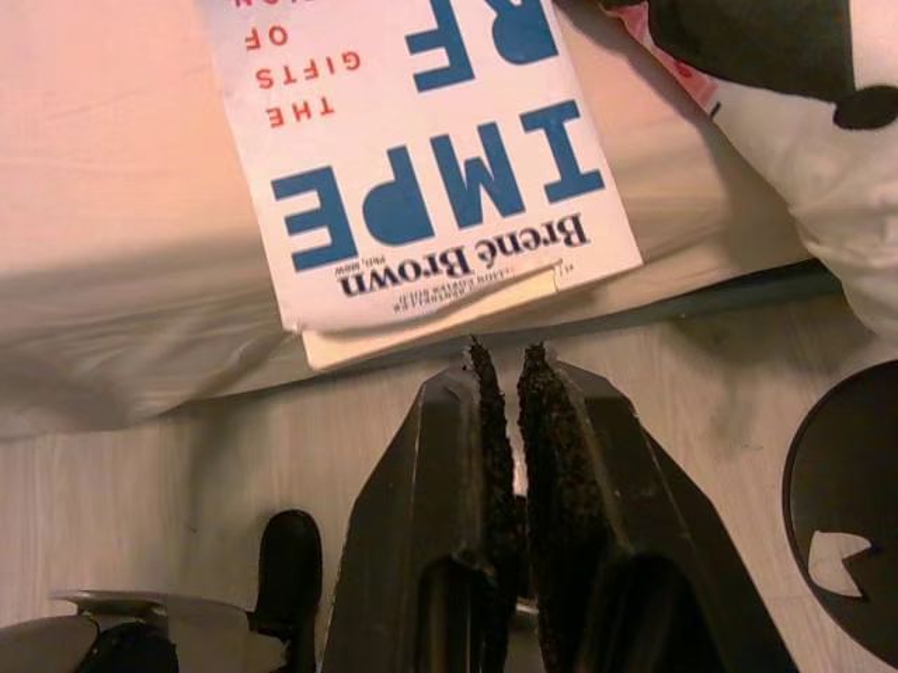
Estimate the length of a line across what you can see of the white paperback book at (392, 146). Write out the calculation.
Real size ~ 14.7 cm
Endpoints: (250, 187), (580, 94)
Size in pixels = sqrt((580 - 250)**2 + (187 - 94)**2) = 343 px
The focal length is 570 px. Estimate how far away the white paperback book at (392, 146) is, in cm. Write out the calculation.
Depth = focal length * real size / size in pixels = 570 * 14.7 / 343 = 24.4 cm
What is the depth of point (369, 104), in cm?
23.7
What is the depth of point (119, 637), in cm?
35.3
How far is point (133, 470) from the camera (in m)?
0.677
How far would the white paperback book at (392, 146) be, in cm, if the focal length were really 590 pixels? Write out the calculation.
Depth = focal length * real size / size in pixels = 590 * 14.7 / 343 = 25.3 cm
